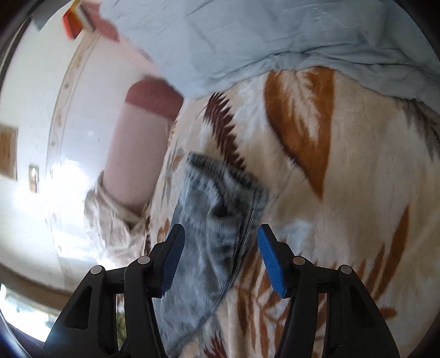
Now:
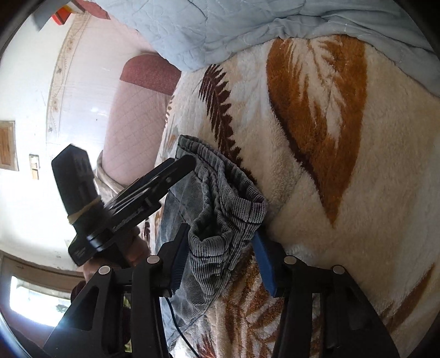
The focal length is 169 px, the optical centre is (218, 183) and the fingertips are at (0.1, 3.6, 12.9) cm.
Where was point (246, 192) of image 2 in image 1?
[251, 187]
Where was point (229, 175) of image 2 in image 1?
[235, 176]
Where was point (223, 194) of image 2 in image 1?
[231, 190]
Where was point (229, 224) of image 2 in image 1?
[238, 211]
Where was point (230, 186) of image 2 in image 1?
[237, 185]
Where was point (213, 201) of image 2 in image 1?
[223, 197]
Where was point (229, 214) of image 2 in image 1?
[237, 203]
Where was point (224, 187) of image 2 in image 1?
[231, 185]
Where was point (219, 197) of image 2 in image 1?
[227, 193]
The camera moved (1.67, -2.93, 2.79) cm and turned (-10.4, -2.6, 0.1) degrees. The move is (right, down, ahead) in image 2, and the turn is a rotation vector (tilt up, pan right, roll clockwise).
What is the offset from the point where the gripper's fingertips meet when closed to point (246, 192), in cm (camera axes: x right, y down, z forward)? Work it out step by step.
Match in image 1: (251, 187)
Lens distortion: small
With the camera's turn undone = (251, 187) rotated by (10.4, 2.6, -0.1) degrees = (260, 156)
Disparity in y = 156 - 192 = -36 px
Pixels from centre = 156 - 183 = -27 px
Depth = (focal length * move down - pixels from centre * move ahead) / disparity = (169 * (-2.93) - (-27) * 2.79) / (-36) = (-495.17 - (-75.33)) / (-36) = -419.84 / (-36) = 11.7 cm
Right of the camera = (x - centre x) * depth / focal length = (246 - 218) * 11.7 / 169 = 1.9 cm
Down from the camera = (y - centre y) * depth / focal length = (192 - 183) * 11.7 / 169 = 0.6 cm
From the fingertips = (right, down, depth) - fingertips = (1.9, 0.6, 11.7) - (0.1, 3.6, 12.9) = (1.8, -3.0, -1.2) cm
Between the fingers? no
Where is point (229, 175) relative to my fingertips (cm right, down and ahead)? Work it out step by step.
Match in image 1: (235, 176)
Lens distortion: small
With the camera's turn undone = (235, 176) rotated by (10.4, 2.6, -0.1) degrees = (243, 145)
Disparity in y = 145 - 175 = -30 px
Pixels from centre = 145 - 183 = -38 px
Depth = (focal length * move down - pixels from centre * move ahead) / disparity = (169 * (-2.93) - (-38) * 2.79) / (-30) = (-495.17 - (-106.02)) / (-30) = -389.15 / (-30) = 13.0 cm
Right of the camera = (x - centre x) * depth / focal length = (229 - 218) * 13.0 / 169 = 0.8 cm
Down from the camera = (y - centre y) * depth / focal length = (175 - 183) * 13.0 / 169 = -0.6 cm
From the fingertips = (right, down, depth) - fingertips = (0.8, -0.6, 13.0) - (0.1, 3.6, 12.9) = (0.7, -4.2, 0.1) cm
Between the fingers? no
